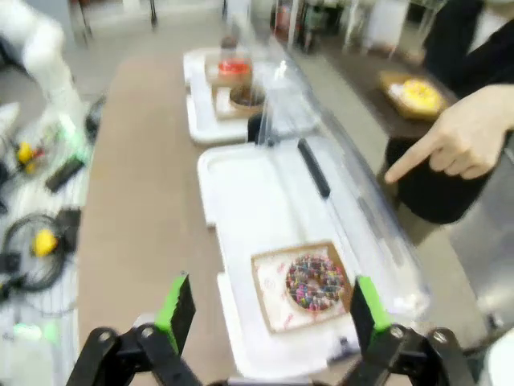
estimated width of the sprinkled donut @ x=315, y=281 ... 9.0 centimetres
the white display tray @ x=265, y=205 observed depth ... 54.7 centimetres
